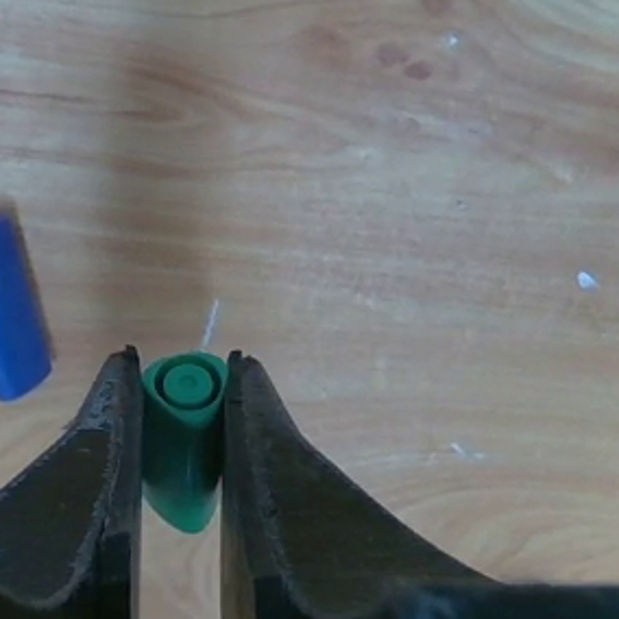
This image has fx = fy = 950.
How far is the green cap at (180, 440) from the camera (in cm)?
13.3
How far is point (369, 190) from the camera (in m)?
0.162
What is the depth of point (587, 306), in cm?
17.2
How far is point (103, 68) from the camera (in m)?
0.153
